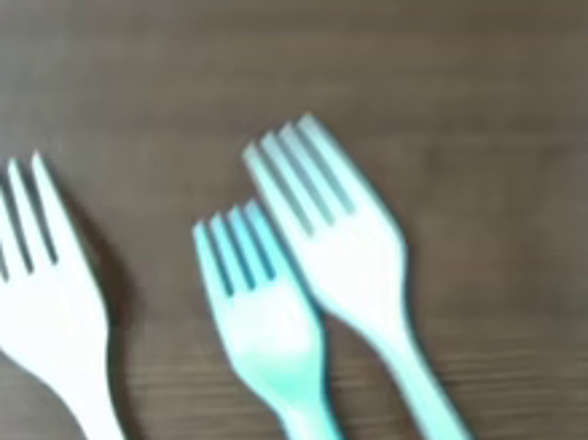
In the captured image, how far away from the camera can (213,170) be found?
250mm

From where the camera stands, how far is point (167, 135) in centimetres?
24.9

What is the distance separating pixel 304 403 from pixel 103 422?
0.054 meters

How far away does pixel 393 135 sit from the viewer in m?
0.254

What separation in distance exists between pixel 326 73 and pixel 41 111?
0.078 metres

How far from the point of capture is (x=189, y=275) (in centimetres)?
24.9

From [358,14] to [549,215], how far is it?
8.3cm

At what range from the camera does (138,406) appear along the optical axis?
248 mm

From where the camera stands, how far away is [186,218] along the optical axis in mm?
249

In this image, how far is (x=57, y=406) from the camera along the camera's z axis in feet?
0.806

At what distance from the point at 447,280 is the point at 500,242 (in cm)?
2.0

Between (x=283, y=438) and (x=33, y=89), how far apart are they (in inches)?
4.66

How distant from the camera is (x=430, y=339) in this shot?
10.01 inches

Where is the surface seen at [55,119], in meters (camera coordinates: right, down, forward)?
(-0.064, -0.027, 0.246)

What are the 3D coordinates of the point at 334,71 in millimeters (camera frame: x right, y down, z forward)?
(12, -43, 252)

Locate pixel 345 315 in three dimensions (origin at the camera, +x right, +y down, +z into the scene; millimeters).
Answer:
(15, 27, 250)

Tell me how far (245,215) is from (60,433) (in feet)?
0.252

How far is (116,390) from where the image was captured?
0.247m
